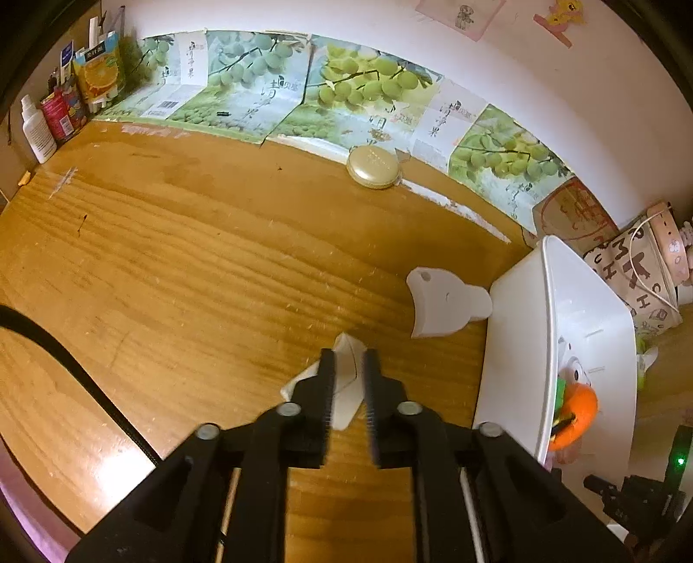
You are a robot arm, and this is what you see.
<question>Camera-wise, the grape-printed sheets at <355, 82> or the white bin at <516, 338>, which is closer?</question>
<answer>the white bin</answer>
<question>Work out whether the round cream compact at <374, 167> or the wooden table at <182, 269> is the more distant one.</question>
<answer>the round cream compact</answer>
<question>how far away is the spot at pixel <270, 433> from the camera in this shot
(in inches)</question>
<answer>~2.6 in</answer>
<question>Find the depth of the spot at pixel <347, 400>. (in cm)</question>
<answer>~16.9 cm</answer>
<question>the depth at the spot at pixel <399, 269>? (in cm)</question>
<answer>~22.7 cm</answer>
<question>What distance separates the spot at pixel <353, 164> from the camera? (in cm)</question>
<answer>~24.2 cm</answer>
